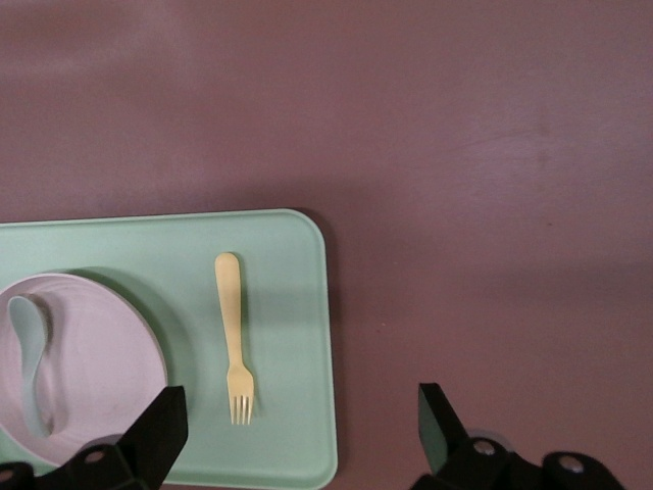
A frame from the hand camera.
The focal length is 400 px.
The spot at x=529, y=242 and the spot at x=52, y=365: which of them is farther from the lens?
(A) the spot at x=529, y=242
(B) the spot at x=52, y=365
B

what is distance of the spot at x=243, y=229 to the camera
(A) 127 millimeters
(B) 345 millimeters
(C) 210 millimeters
(D) 77 millimeters
B

Find the depth of the spot at x=138, y=153.
(A) 350 millimeters
(B) 691 millimeters
A

What distance separates the spot at x=65, y=97 from the camera?
(A) 728 millimeters
(B) 1509 millimeters
(C) 351 millimeters
C

If you measured straight from the spot at x=243, y=229 to the spot at x=425, y=140 with a ruler, what would you get?
(A) 299 millimeters
(B) 170 millimeters
(C) 96 millimeters
B

